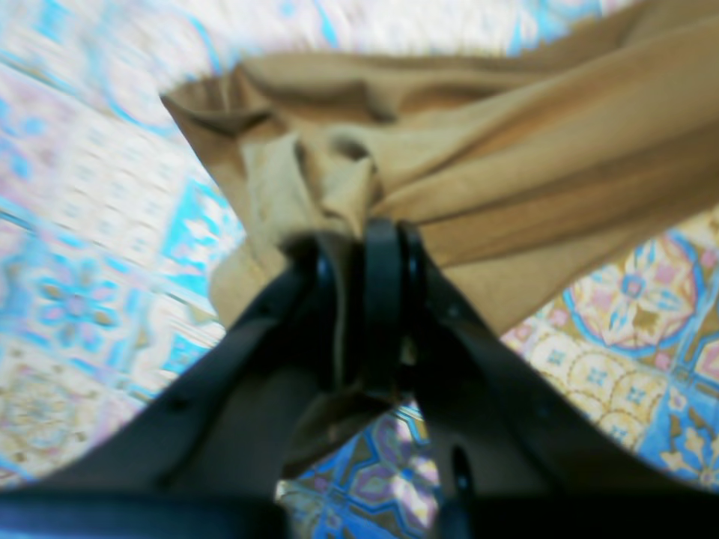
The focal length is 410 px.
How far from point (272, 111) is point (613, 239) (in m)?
0.235

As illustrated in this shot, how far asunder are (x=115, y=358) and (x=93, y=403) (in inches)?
1.56

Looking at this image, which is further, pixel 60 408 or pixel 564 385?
pixel 60 408

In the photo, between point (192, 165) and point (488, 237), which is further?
point (192, 165)

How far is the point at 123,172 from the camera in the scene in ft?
1.005

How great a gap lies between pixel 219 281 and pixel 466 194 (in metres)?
0.182

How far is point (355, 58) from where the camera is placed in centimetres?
27.8

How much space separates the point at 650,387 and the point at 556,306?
8.4 cm

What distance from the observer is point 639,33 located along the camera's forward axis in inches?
10.00

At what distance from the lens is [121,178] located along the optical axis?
0.306 meters

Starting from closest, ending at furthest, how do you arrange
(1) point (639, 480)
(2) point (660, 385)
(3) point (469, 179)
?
(1) point (639, 480)
(3) point (469, 179)
(2) point (660, 385)

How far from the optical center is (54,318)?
315 mm

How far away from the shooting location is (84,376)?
0.312 m

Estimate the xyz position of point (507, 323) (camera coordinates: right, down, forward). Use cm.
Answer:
(9.4, 3.4, 25.5)

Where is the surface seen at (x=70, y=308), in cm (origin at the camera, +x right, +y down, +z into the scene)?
(-21.9, 2.9, 31.3)

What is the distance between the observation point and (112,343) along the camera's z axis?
30.9cm

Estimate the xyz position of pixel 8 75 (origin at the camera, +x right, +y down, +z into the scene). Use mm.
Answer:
(-269, -149, 316)

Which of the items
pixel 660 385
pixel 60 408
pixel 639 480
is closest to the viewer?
pixel 639 480

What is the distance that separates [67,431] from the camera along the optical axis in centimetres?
31.4

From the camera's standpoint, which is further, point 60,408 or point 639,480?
point 60,408

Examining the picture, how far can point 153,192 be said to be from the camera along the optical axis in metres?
0.304

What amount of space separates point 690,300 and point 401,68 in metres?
0.245

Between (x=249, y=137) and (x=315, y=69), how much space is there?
0.063 metres
